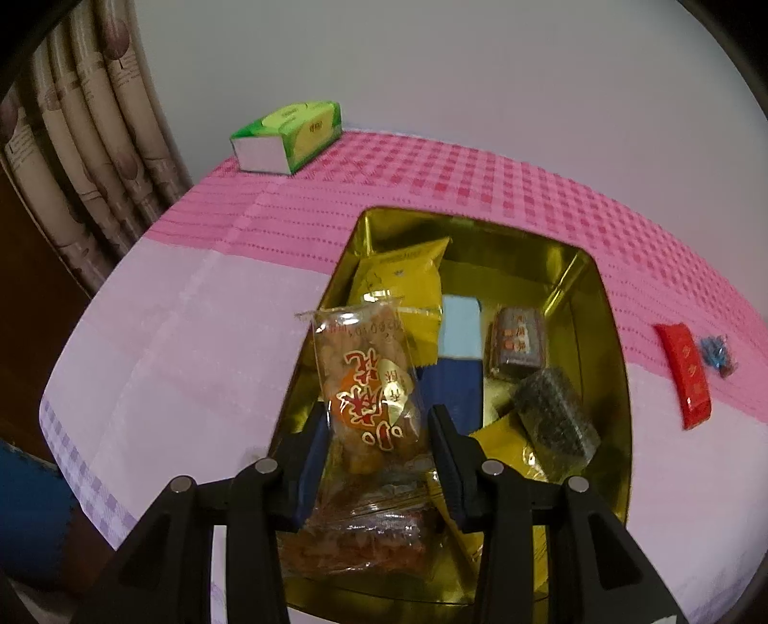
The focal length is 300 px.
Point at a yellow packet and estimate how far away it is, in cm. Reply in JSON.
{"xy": [403, 283], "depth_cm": 17.4}
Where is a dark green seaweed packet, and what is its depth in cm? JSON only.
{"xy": [555, 417], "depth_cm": 12.8}
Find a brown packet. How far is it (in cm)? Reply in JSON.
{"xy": [519, 343], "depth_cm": 16.6}
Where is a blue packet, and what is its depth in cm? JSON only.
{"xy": [459, 355], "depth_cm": 16.9}
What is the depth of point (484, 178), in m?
0.309
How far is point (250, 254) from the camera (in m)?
0.246
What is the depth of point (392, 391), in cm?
12.1
